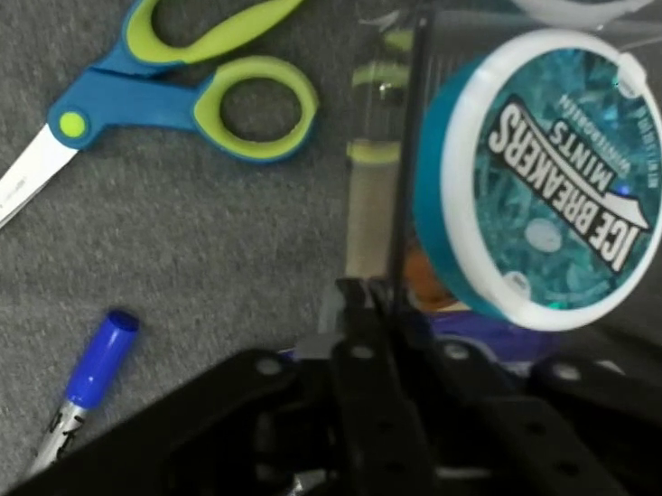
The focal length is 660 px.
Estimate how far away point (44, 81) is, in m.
0.264
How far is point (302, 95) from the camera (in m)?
0.254
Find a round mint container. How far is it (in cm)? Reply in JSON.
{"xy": [543, 155], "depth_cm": 16.4}
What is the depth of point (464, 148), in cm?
16.0
